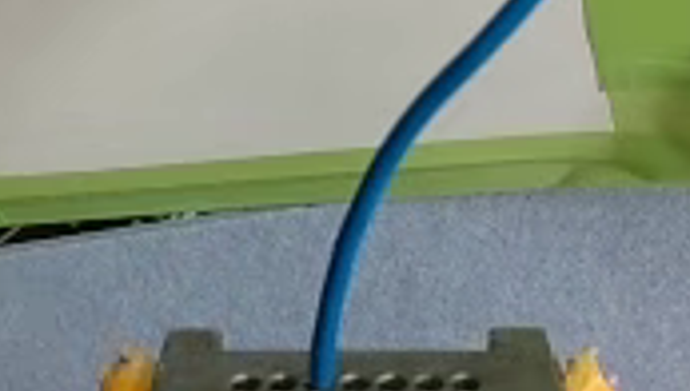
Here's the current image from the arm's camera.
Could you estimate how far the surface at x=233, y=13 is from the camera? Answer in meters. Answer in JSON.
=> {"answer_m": 0.373}
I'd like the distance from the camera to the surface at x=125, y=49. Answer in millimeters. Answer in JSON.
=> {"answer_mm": 395}
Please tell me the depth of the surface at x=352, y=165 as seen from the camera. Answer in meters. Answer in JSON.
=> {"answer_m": 0.413}
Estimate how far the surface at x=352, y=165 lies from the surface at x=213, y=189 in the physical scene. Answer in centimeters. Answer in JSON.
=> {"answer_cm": 5.6}
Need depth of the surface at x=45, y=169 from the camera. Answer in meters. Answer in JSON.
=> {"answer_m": 0.447}
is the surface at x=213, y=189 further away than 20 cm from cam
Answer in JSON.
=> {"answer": true}
